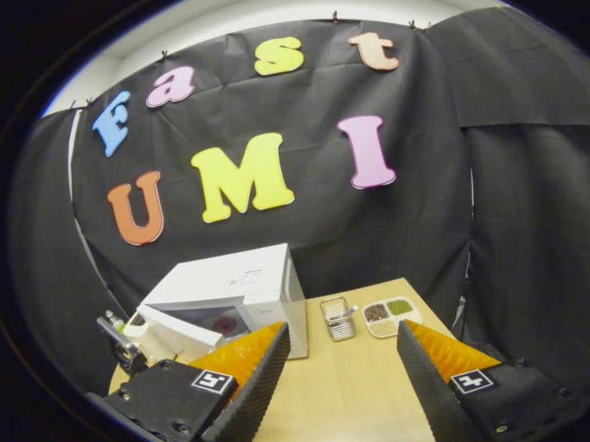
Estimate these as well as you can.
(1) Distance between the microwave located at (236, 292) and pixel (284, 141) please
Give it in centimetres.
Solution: It's about 60 cm.
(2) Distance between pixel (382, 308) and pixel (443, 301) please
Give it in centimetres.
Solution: It's about 56 cm.
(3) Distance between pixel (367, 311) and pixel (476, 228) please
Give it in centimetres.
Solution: It's about 64 cm.
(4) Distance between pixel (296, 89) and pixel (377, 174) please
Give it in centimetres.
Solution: It's about 50 cm.
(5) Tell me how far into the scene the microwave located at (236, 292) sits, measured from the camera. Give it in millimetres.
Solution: It's roughly 484 mm from the lens.
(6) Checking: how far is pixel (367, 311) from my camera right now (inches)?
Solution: I'd say 24 in.
